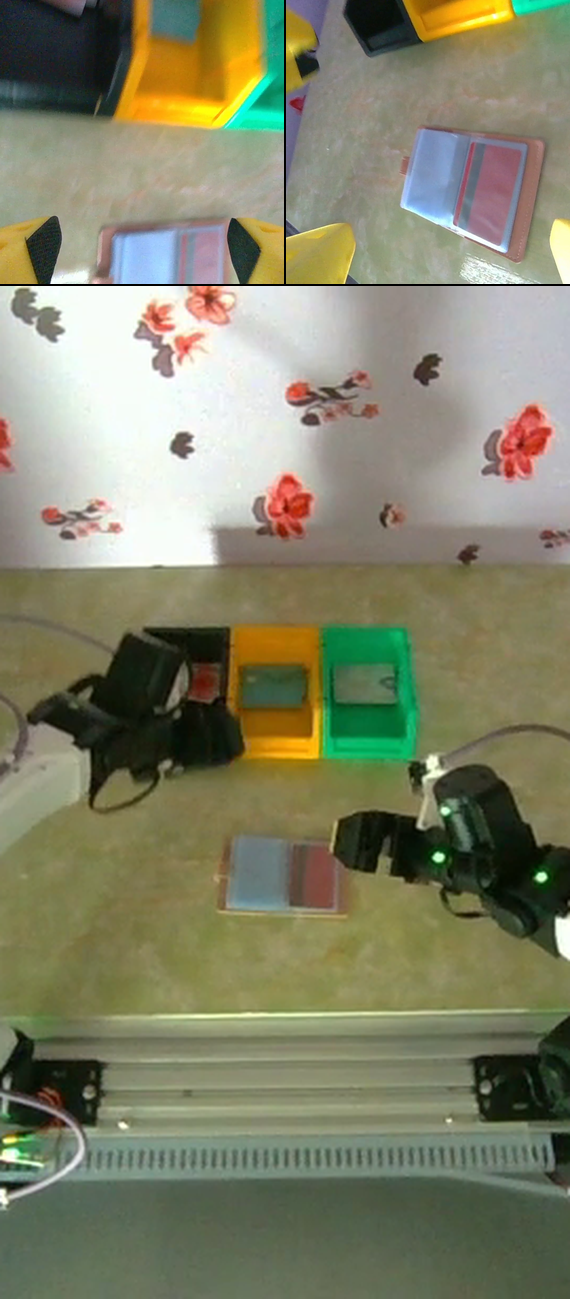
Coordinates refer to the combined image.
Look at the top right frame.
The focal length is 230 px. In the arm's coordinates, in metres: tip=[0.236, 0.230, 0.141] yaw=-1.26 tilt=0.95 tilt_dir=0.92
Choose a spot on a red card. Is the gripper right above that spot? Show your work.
Red card: at (494, 192)
Where the gripper would land: (548, 220)
Gap right in the image ~ -0.045 m
Gap up in the image ~ 0.025 m
Image right, in the arm's axes = (cos(yaw), sin(yaw)) = (cos(-1.26), sin(-1.26)) = (0.306, -0.952)
Image up, in the arm's axes = (-sin(yaw), cos(yaw)) = (0.952, 0.306)
Move = gap right * image right + gap up * image up = -0.045 * (0.306, -0.952) + 0.025 * (0.952, 0.306) = (0.010, 0.050) m
Target = tip + move = (0.236, 0.230) + (0.010, 0.050) = (0.246, 0.280) m
Distance to move = sqrt(0.010**2 + 0.050**2) = 0.051 m
Lined up (within 0.02 m)? 0.051 >= 0.02, so no
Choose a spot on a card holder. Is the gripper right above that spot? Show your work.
Card holder: at (473, 192)
Where the gripper would land: (548, 220)
Gap right in the image ~ -0.066 m
Gap up in the image ~ 0.026 m
Image right, in the arm's axes = (cos(yaw), sin(yaw)) = (cos(-1.26), sin(-1.26)) = (0.306, -0.952)
Image up, in the arm's axes = (-sin(yaw), cos(yaw)) = (0.952, 0.306)
Move = gap right * image right + gap up * image up = -0.066 * (0.306, -0.952) + 0.026 * (0.952, 0.306) = (0.005, 0.071) m
Target = tip + move = (0.236, 0.230) + (0.005, 0.071) = (0.241, 0.301) m
Distance to move = sqrt(0.005**2 + 0.071**2) = 0.071 m
Lined up (within 0.02 m)? 0.071 >= 0.02, so no
